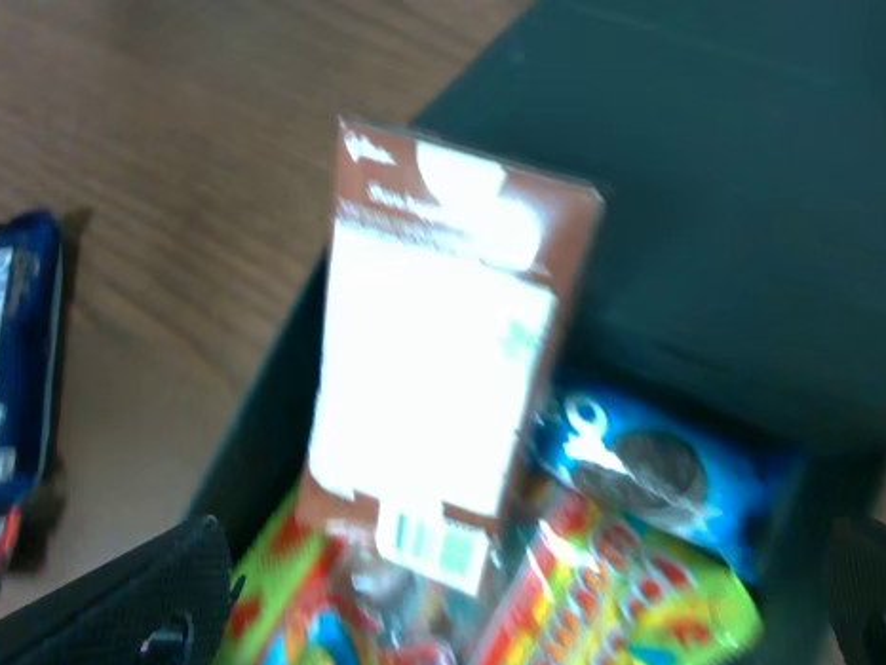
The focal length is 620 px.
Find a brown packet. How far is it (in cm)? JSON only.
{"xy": [462, 227], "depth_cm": 16.6}
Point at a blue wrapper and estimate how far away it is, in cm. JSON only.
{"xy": [16, 363], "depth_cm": 28.9}
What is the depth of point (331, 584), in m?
0.231
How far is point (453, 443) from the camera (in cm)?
19.1
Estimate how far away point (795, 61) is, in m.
0.287
